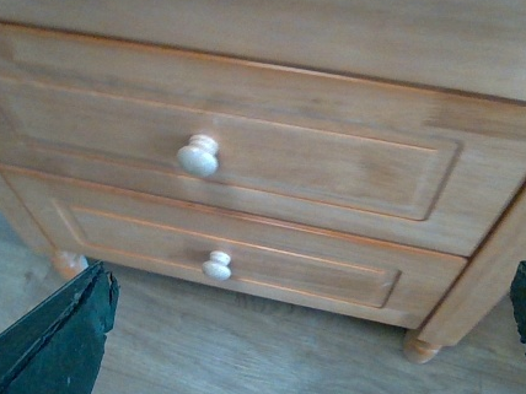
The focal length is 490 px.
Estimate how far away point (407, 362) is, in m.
0.539
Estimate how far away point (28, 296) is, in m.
0.597
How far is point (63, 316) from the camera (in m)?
0.080
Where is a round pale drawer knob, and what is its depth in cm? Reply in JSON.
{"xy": [197, 158], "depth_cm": 28.9}
